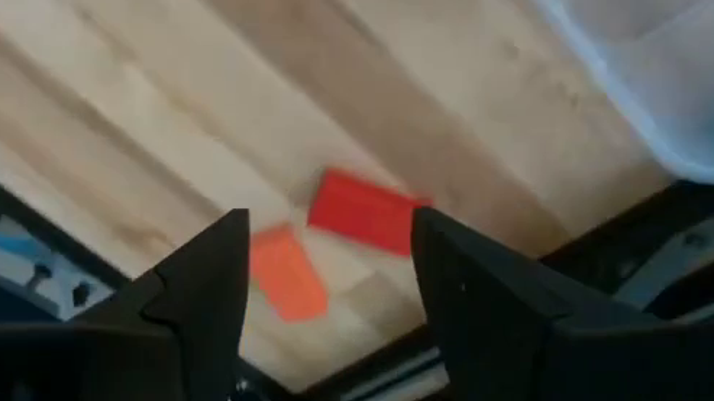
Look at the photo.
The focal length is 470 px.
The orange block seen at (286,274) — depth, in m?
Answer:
The orange block seen at (286,274) sits about 0.292 m away.
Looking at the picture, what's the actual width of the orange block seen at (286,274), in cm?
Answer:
Best guess: 3.6 cm.
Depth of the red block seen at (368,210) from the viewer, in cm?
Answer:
25.4 cm.
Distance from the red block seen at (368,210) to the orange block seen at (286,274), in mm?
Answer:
About 74 mm, straight-line.
